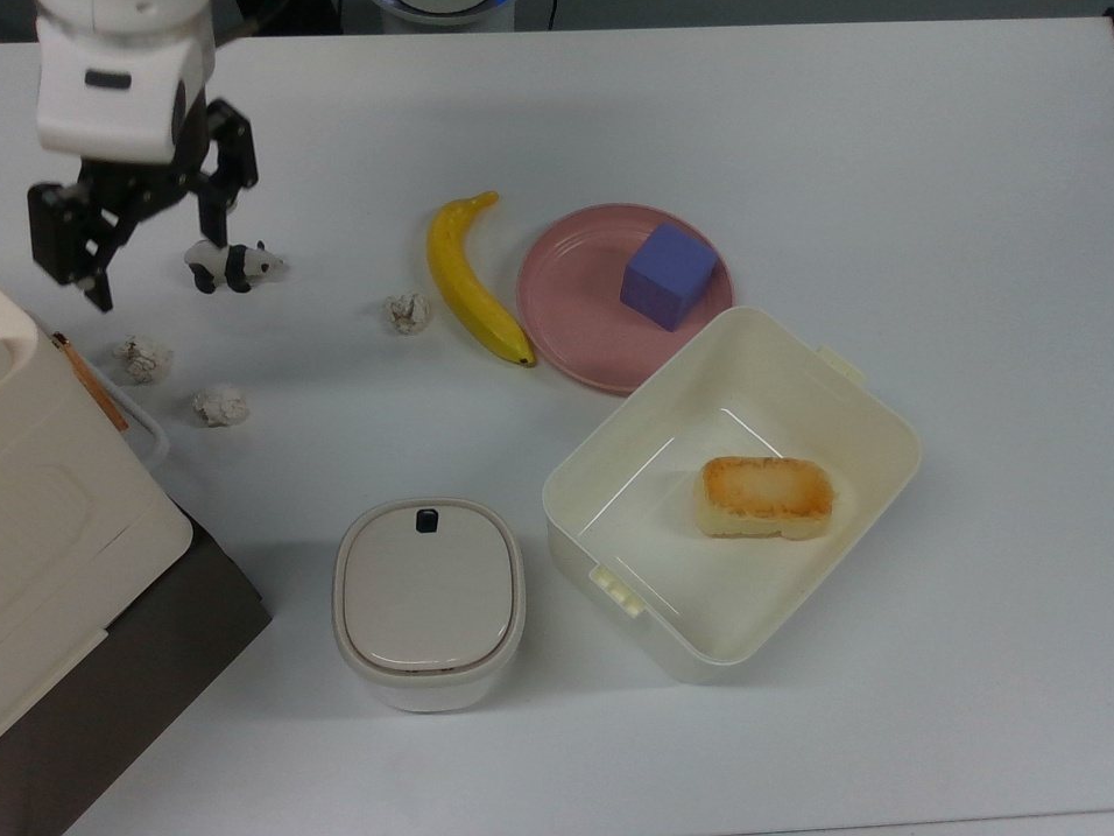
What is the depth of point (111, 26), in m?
0.503
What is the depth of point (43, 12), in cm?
51.2
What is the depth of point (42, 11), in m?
0.511
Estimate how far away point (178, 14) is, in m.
0.516
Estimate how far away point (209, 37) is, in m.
0.551
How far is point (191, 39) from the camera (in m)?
0.533
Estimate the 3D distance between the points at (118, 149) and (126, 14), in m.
0.064
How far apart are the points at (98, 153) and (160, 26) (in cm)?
7.0
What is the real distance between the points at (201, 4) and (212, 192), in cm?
16.1
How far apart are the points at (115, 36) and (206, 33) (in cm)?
5.3
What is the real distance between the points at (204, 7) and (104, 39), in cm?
5.4
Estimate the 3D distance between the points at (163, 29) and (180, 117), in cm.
4.3
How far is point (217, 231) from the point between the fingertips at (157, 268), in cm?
4.7
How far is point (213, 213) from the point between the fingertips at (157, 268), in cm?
5.4
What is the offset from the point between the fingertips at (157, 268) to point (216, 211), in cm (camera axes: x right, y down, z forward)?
4.2, -3.7, -0.8
